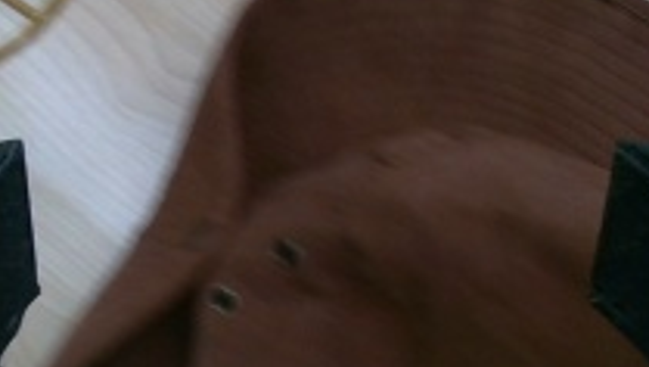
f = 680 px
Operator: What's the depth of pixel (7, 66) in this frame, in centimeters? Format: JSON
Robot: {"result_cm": 30}
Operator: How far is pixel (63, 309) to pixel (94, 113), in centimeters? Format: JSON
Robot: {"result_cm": 9}
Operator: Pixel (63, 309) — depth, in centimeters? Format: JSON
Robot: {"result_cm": 27}
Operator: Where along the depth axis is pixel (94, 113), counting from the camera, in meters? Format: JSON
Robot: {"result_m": 0.30}
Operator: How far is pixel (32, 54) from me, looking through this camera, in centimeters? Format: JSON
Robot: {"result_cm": 30}
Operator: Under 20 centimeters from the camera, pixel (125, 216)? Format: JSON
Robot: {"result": false}
